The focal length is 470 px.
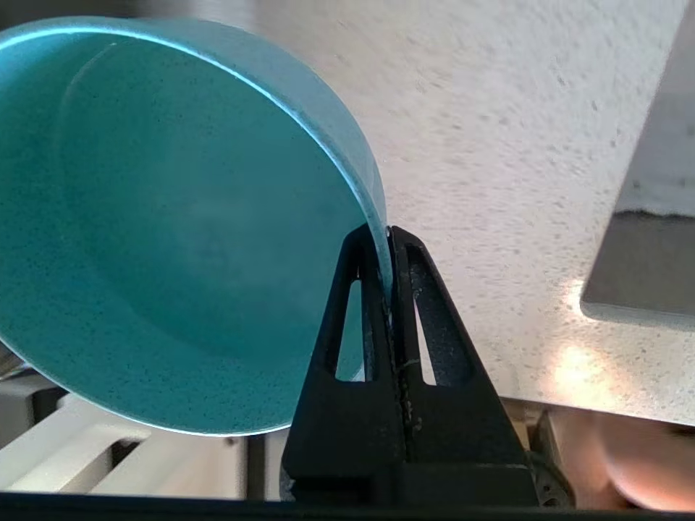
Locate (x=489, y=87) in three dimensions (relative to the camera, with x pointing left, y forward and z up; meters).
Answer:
(-0.092, 0.302, 0.111)

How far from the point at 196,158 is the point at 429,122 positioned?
0.651ft

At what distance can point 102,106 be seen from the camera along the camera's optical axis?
14.5cm

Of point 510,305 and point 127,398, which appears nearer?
point 127,398

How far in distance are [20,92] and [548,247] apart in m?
0.325

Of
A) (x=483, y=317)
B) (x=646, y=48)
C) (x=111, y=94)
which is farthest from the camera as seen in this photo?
(x=483, y=317)

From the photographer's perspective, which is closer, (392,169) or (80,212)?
(80,212)

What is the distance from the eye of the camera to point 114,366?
162 mm

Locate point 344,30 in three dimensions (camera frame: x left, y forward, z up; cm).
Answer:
(0.2, 29.6, 14.7)

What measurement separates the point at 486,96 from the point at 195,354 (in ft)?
0.793

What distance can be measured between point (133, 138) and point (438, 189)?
0.747 feet

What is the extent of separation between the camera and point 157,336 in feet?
0.579

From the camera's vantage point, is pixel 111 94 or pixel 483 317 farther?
pixel 483 317

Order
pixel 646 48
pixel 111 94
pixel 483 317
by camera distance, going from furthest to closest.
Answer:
pixel 483 317 > pixel 646 48 > pixel 111 94

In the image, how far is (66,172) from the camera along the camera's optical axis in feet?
0.510

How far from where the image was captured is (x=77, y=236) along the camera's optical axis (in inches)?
6.48

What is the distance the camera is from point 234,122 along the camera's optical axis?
0.489 ft

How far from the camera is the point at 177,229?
0.571 feet

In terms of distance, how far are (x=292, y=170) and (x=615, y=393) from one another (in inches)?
14.65

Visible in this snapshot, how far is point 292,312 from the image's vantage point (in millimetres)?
177

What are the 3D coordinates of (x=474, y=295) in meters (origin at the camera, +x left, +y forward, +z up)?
(-0.100, 0.372, -0.028)

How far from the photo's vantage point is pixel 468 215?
0.342 meters

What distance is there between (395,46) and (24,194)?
0.232 meters
